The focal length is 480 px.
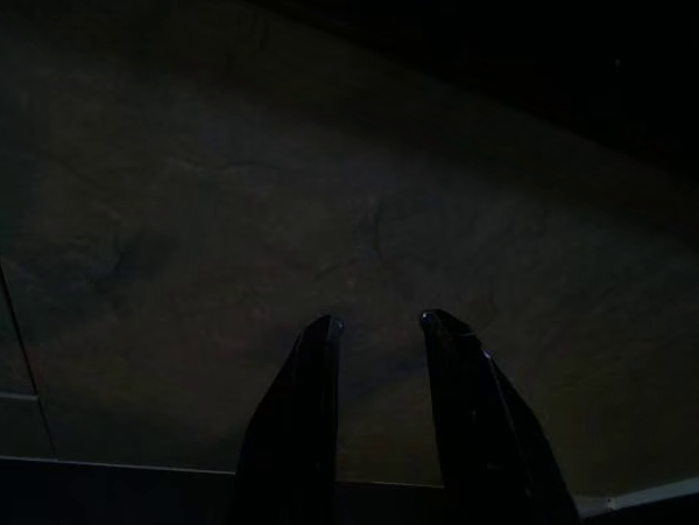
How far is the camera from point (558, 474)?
6.8 centimetres

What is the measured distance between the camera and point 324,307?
1.102 feet

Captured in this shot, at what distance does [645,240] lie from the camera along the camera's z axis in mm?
294

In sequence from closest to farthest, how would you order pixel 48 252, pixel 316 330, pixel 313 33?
1. pixel 316 330
2. pixel 313 33
3. pixel 48 252

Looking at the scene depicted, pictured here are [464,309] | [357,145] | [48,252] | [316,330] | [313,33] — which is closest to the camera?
[316,330]

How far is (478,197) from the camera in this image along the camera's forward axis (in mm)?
259

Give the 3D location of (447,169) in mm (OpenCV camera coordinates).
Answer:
(52, -49, 242)

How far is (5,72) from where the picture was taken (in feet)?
0.645

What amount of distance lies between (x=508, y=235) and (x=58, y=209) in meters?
0.262

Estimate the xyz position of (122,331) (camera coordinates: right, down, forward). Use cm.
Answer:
(-17.2, 5.3, 35.4)

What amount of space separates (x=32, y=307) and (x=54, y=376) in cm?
11.6

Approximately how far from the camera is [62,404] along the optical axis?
1.517 ft

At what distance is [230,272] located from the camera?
30.4cm

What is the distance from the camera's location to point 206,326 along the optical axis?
0.350m

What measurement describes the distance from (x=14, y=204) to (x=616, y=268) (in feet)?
1.238

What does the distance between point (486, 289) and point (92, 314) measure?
0.284 m

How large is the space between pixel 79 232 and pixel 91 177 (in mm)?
46

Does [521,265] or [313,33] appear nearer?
[313,33]

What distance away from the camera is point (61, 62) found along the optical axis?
0.637 feet

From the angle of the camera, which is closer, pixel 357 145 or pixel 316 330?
pixel 316 330

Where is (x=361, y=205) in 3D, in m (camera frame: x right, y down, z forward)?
(0.008, -0.032, 0.263)

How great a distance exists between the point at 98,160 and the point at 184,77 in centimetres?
7.0

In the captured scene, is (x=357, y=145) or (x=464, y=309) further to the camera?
(x=464, y=309)
